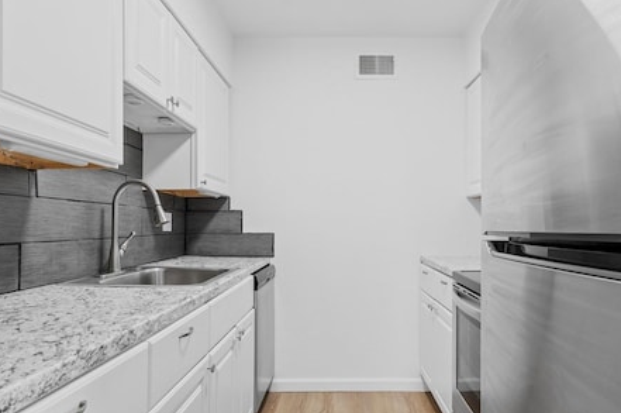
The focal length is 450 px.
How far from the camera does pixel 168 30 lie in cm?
197

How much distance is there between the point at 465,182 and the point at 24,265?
2.69m

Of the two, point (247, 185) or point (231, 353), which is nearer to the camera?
point (231, 353)

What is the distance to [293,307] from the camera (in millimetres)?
3221

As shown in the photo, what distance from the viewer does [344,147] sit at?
3.27m

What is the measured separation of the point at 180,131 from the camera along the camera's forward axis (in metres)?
2.42

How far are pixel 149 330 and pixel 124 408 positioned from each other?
180 millimetres

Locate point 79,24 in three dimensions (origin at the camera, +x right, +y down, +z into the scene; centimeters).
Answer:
(-65, -51, 128)

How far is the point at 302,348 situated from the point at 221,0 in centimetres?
235

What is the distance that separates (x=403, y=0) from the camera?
276cm

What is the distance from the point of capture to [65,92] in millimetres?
1212

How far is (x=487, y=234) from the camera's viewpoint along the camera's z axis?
994 mm

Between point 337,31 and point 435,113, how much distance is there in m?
0.90

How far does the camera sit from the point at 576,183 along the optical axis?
0.61 metres

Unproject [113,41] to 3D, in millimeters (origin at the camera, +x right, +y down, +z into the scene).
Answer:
(-639, -533, 1485)

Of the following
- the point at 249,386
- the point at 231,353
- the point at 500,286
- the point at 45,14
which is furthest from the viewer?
the point at 249,386

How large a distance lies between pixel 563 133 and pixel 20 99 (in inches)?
43.3

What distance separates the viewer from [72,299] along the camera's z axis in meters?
1.32

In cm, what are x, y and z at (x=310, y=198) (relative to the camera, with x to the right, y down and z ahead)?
(0, -6, 326)

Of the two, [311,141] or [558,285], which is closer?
[558,285]

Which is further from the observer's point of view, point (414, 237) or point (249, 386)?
point (414, 237)

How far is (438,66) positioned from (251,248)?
1.87 meters

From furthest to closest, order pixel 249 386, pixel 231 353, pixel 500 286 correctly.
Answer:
1. pixel 249 386
2. pixel 231 353
3. pixel 500 286
